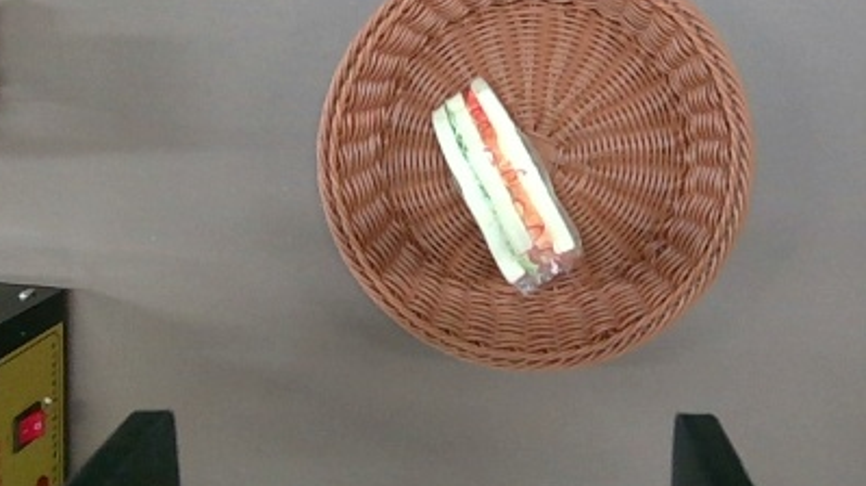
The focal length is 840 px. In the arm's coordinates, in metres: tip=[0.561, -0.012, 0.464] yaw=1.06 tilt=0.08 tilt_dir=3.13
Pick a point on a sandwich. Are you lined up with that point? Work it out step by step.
Sandwich: at (506, 185)
Going straight down, the gripper lands at: (493, 181)
Error right in the image ~ 0.008 m
Error up in the image ~ -0.002 m
Image right, in the arm's axes = (cos(yaw), sin(yaw)) = (cos(1.06), sin(1.06)) = (0.489, 0.872)
Image up, in the arm's axes = (-sin(yaw), cos(yaw)) = (-0.872, 0.489)
Move = error right * image right + error up * image up = 0.008 * (0.489, 0.872) + (-0.002) * (-0.872, 0.489) = (0.006, 0.006) m
Target = tip + move = (0.561, -0.012) + (0.006, 0.006) = (0.567, -0.006) m
Distance to move = sqrt(0.006**2 + 0.006**2) = 0.008 m
Lined up (within 0.02 m)? 0.008 < 0.02, so yes
